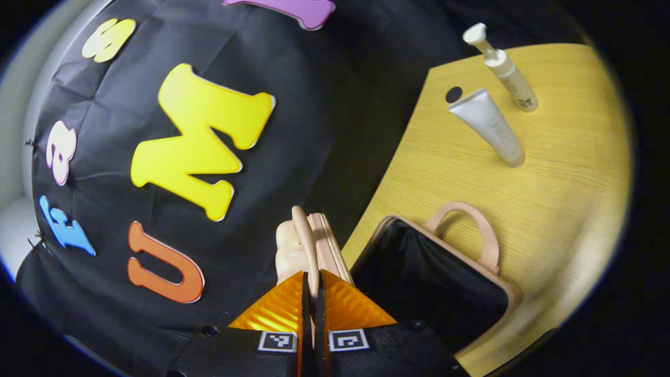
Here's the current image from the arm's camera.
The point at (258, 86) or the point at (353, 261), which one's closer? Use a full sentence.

In the depth comparison of the point at (353, 261) and the point at (258, 86), the closer one is the point at (258, 86).

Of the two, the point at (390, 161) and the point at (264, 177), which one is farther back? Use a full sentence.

Given the point at (390, 161) and the point at (264, 177), the farther one from the lens is the point at (390, 161).

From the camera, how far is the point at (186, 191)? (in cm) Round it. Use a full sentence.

From the viewpoint of this photo, the point at (186, 191) is 40 cm away.

